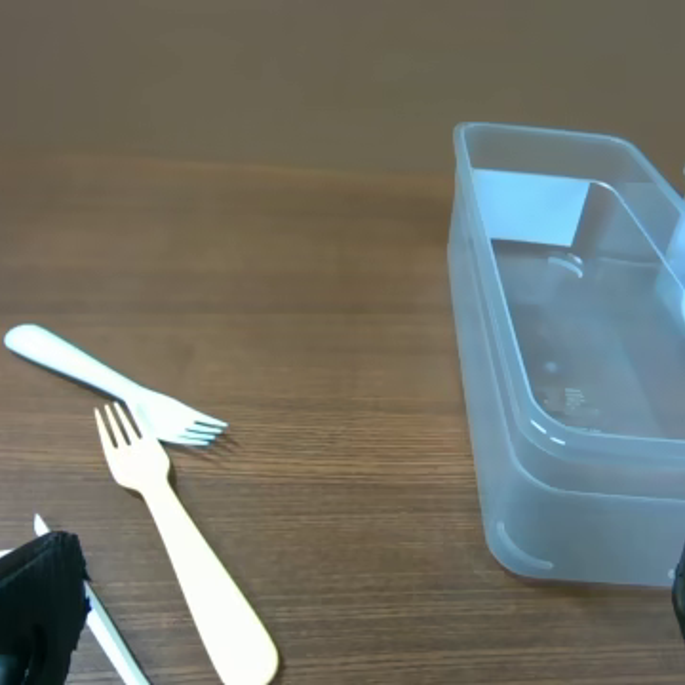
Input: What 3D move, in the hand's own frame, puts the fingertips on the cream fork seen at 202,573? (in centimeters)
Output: Left: 7.5 centimeters, then down: 12.7 centimeters, then forward: 11.8 centimeters.
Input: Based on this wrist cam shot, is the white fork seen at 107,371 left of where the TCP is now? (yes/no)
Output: Yes.
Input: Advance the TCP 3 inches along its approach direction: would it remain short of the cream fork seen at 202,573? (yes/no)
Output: Yes.
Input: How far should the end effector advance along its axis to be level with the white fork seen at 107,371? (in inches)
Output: 9.1 inches.
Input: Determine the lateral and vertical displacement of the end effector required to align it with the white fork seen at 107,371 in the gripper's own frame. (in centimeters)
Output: Left: 15.4 centimeters, then down: 9.3 centimeters.
